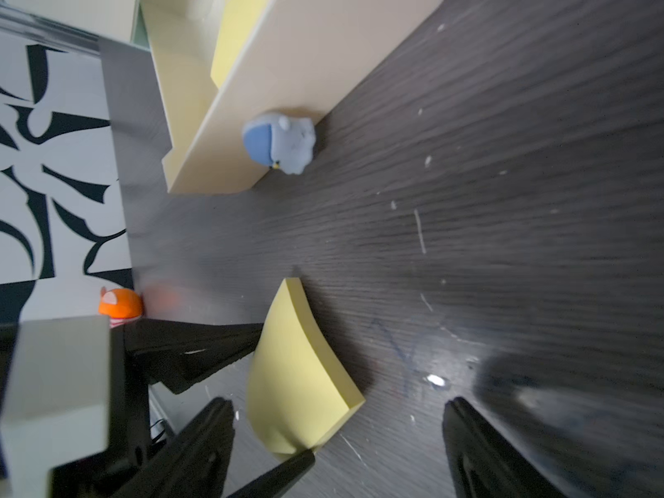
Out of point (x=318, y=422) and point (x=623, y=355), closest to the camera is point (x=623, y=355).
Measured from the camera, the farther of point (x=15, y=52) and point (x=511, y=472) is point (x=15, y=52).
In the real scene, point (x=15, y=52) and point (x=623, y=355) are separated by 97.7 centimeters, point to point.
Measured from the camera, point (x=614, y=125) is 6.8 centimeters away.
